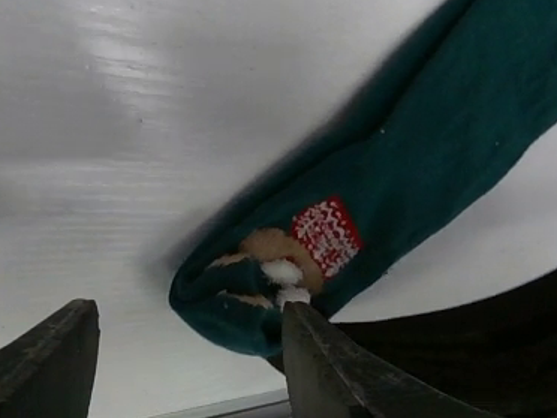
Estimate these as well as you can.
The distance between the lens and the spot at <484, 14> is 209 mm.
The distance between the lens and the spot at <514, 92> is 233 mm.
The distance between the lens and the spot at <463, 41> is 211 mm.
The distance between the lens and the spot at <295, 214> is 209 mm.
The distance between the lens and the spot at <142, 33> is 155 mm.
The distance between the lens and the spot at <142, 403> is 235 mm.
